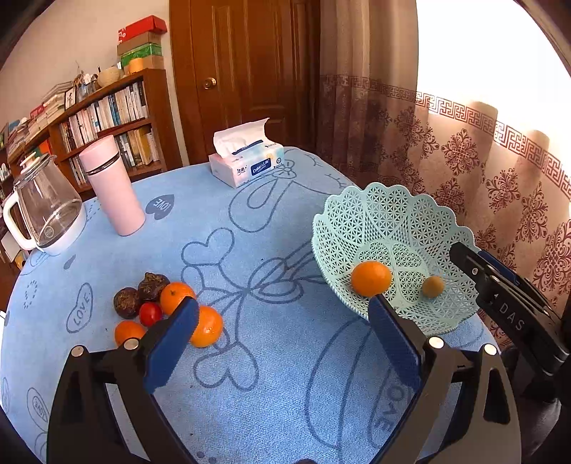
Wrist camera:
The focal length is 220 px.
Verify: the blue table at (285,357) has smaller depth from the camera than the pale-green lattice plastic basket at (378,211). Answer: yes
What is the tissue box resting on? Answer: The tissue box is on the blue patterned table.
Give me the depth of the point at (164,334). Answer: 0.073m
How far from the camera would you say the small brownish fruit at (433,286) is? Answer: 0.197m
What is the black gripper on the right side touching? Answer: It is touching the rim of the pale green basket.
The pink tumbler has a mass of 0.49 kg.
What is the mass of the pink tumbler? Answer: The pink tumbler has a mass of 0.49 kg.
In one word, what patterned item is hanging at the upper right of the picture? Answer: Curtain
